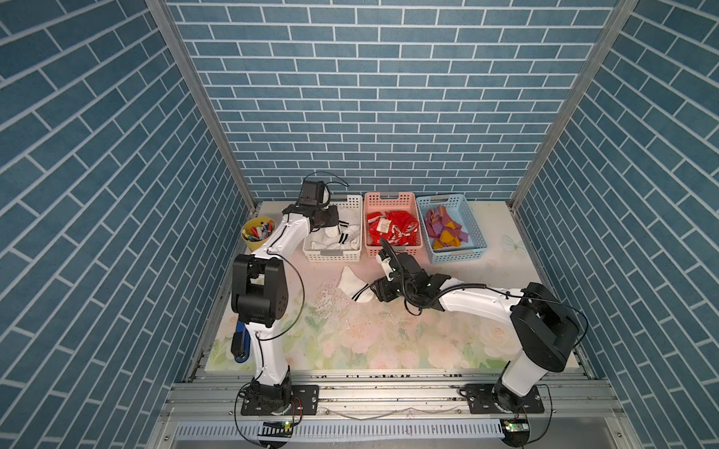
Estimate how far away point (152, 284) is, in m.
0.70
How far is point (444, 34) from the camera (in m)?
0.77
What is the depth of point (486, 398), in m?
0.76
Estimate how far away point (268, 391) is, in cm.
64.3
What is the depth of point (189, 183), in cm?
84.8
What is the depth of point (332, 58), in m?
0.81
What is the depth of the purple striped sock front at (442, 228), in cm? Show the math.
True size ≈ 17.8 cm
Endpoints: (429, 209), (455, 248)
Size in pixels = √((455 - 429)² + (248 - 209)²) = 47 px
Focal length ≈ 280 px
Depth = focal length × true size / size in pixels = 280 × 17.8 / 47 = 106.0 cm
